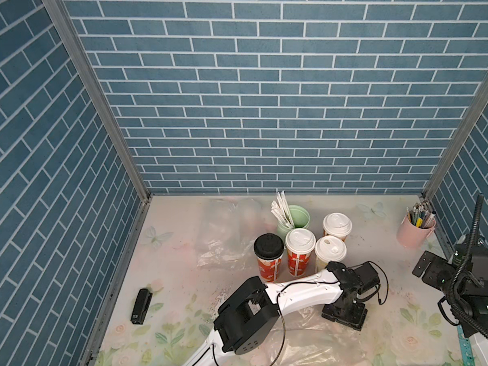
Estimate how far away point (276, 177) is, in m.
1.213
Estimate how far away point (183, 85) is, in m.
0.918
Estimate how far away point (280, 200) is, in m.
0.956
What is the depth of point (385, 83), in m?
0.915
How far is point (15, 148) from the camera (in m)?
0.639
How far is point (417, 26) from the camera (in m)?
0.806
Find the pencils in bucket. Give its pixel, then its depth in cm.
(422, 215), 96.6 cm
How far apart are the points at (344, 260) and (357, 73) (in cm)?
55.6
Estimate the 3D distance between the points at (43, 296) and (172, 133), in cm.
62.4
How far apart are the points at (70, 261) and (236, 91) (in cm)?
69.3
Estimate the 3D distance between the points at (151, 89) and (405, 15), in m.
0.753
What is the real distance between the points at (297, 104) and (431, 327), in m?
0.807
